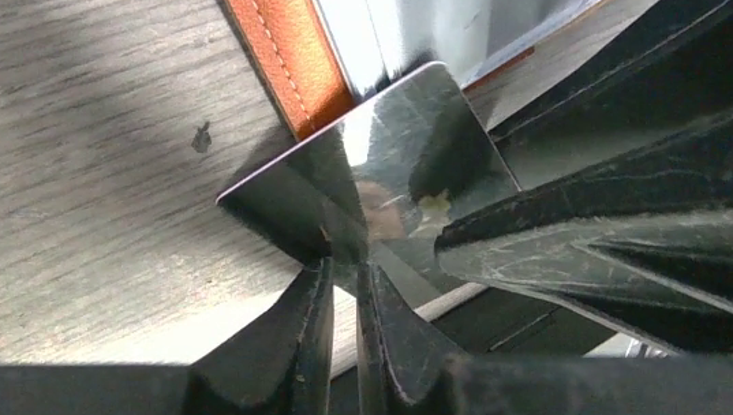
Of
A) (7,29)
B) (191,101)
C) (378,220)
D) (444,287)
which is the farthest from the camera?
(444,287)

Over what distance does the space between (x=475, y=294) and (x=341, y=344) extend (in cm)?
5.2

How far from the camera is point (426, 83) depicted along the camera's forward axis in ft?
0.385

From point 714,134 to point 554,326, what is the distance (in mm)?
115

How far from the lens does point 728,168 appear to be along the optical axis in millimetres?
84

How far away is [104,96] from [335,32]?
1.57 inches

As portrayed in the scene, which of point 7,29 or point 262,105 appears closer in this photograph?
point 7,29

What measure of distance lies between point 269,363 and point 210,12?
56mm

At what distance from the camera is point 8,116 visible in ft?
0.289

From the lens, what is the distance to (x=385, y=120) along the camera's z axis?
0.120 meters

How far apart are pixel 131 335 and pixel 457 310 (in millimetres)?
109

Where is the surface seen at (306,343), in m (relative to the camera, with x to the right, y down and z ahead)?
(-0.009, 0.021, 0.092)

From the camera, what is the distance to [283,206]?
5.01 inches

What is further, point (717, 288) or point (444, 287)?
point (444, 287)

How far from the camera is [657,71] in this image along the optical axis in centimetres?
11.0

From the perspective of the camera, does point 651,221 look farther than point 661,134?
No

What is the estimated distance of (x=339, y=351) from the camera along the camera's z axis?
182mm

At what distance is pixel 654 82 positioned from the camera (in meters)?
0.112

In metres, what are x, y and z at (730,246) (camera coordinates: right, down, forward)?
(0.060, 0.006, 0.099)

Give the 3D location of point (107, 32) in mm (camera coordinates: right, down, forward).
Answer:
(-40, -27, 88)

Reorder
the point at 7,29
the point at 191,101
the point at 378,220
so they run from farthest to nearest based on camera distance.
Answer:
the point at 378,220
the point at 191,101
the point at 7,29

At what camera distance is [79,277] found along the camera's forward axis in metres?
0.114

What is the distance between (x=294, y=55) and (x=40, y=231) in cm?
5.5
